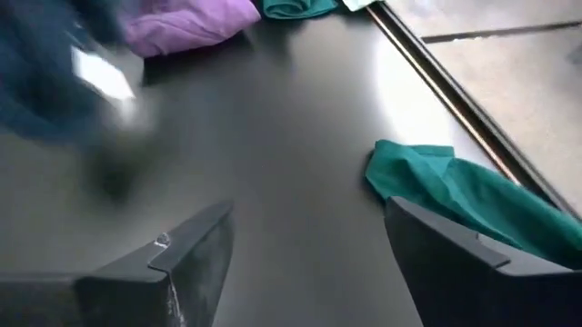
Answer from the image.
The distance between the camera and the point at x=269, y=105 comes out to 36 centimeters.
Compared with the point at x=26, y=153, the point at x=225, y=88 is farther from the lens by 9 centimeters.
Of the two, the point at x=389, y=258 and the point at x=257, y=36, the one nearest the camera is the point at x=389, y=258.
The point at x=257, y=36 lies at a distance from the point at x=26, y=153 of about 30 centimeters.
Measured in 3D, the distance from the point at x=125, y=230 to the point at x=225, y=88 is 19 centimeters.
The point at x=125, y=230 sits 26 centimeters from the camera.
